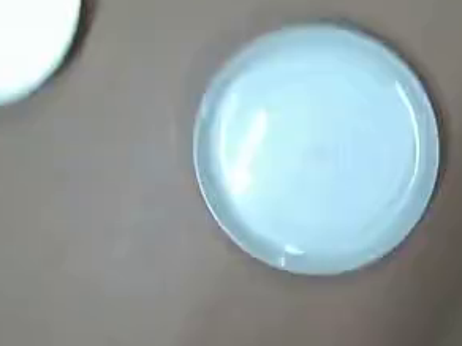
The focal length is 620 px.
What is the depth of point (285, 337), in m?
0.523
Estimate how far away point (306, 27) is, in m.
0.442
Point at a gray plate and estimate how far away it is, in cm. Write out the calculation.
Pixel: (314, 146)
Edges: (316, 24), (316, 275)
Size in pixels = 275 − 24 = 251 px
Physical size ≈ 18.8 cm
Distance = focal length × physical size / size in pixels = 620 × 18.8 / 251 = 46.4 cm
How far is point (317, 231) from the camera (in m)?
0.489
